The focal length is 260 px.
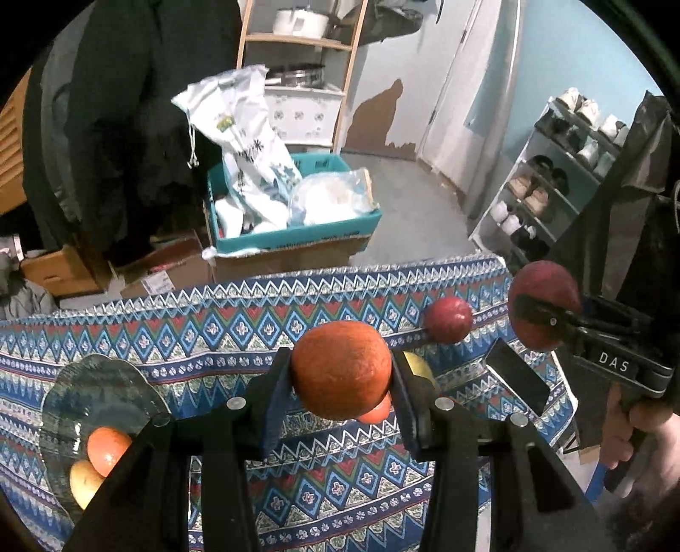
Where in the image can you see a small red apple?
(449, 319)

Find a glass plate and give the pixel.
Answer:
(85, 395)

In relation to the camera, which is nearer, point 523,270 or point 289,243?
point 523,270

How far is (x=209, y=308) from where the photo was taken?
0.971ft

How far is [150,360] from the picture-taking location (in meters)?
0.256

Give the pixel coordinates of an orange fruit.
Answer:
(109, 450)

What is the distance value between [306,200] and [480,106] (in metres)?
1.503

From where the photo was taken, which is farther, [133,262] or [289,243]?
[133,262]

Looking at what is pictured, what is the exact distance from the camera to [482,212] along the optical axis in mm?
1329

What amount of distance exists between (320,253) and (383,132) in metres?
1.391

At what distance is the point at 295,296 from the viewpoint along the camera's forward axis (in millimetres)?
347

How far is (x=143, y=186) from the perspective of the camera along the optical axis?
0.423m

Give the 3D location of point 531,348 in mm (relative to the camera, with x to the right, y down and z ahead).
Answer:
(152, 49, 160)

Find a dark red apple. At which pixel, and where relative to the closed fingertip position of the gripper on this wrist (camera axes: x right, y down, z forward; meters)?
(544, 293), offset (0.150, -0.030, 0.015)

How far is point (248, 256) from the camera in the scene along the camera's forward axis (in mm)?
467

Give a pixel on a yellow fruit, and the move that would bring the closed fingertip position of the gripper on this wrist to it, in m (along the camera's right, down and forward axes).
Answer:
[419, 365], offset (0.096, 0.059, 0.158)

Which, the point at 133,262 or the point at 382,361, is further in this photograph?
the point at 133,262

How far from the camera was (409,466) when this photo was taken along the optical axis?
25.1 centimetres

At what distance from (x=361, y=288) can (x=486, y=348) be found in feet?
0.805

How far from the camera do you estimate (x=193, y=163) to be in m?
0.378

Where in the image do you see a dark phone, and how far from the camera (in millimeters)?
(517, 377), 347 millimeters

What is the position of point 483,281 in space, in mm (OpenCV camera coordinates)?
(286, -10, 460)

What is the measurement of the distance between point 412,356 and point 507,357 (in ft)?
0.713
